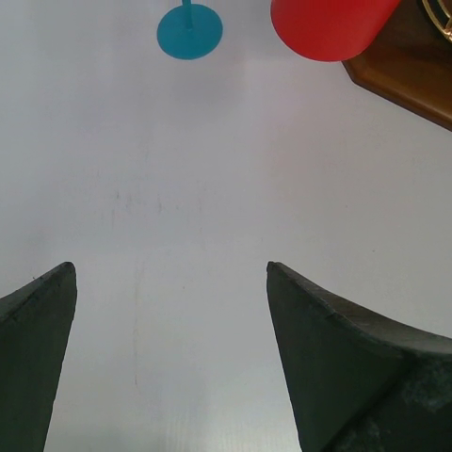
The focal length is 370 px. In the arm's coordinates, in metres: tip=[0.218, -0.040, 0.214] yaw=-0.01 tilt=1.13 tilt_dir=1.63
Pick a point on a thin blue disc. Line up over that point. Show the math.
Thin blue disc: at (183, 42)
Spot straight below the gripper: (202, 298)
Error right in the image ≈ -0.016 m
Error up in the image ≈ 0.285 m
Image right, in the arm's axes = (cos(yaw), sin(yaw)) = (cos(-0.01), sin(-0.01)) = (1.000, -0.010)
Image up, in the arm's axes = (-sin(yaw), cos(yaw)) = (0.010, 1.000)
Move = error right × image right + error up × image up = -0.016 × (1.000, -0.010) + 0.285 × (0.010, 1.000) = (-0.013, 0.285) m
New position = tip + move = (0.218, -0.040) + (-0.013, 0.285) = (0.205, 0.245) m
Distance to move = √((-0.013)² + 0.285²) = 0.285 m
Lined up to begin with (within 0.02 m)? 0.285 ≥ 0.02, so no
